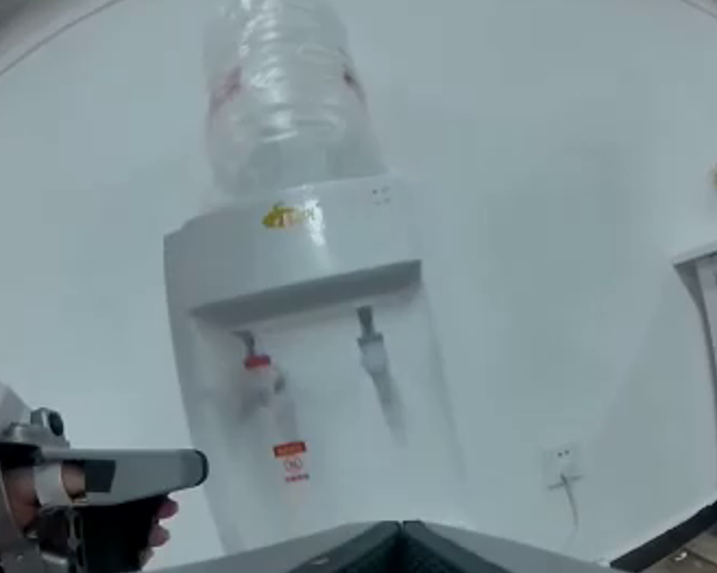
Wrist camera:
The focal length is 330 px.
Prompt: For this image, determine the depth of the spot at 419,99.
A: 1083 mm B: 750 mm
Response: B

Prompt: For this image, determine the depth of the spot at 423,506.
A: 292 mm B: 151 mm
Response: A

Prompt: For this image, determine the depth of the spot at 105,391.
A: 375 mm B: 232 mm C: 981 mm D: 606 mm
Response: D

